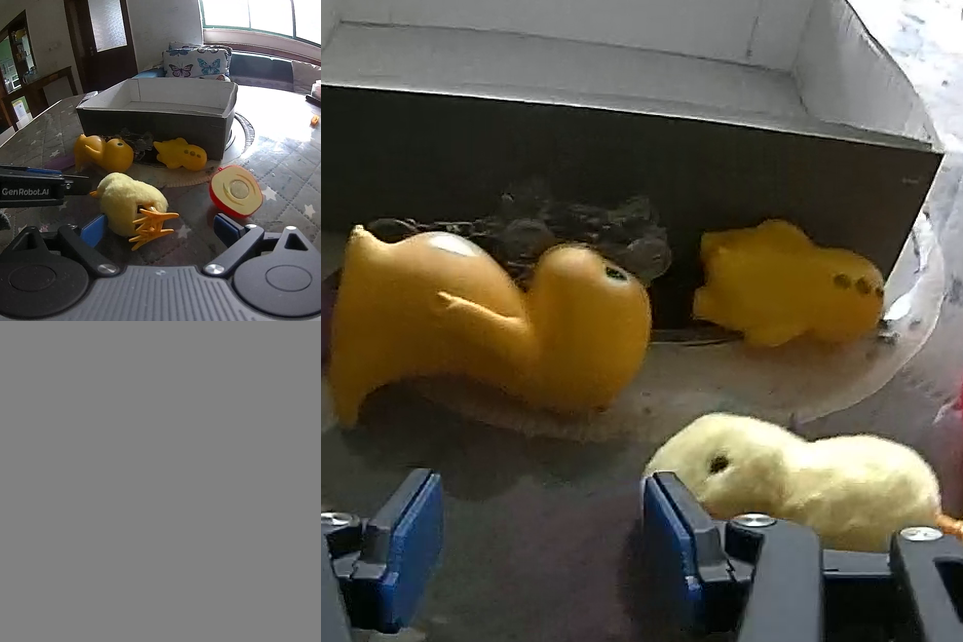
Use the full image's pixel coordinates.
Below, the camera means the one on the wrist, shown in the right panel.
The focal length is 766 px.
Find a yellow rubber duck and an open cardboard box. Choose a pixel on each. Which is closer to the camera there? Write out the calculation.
Yellow rubber duck: at (491, 321), depth ≈ 20.6 cm
Open cardboard box: at (562, 157), depth ≈ 26.1 cm
Depths: 20.6 < 26.1
Answer: yellow rubber duck
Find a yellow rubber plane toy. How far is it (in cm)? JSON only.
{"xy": [789, 286], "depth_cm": 25.9}
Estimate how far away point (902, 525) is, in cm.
15.6
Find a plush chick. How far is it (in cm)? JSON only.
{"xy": [809, 486], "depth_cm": 16.5}
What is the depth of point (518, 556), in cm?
20.3
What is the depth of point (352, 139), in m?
0.260
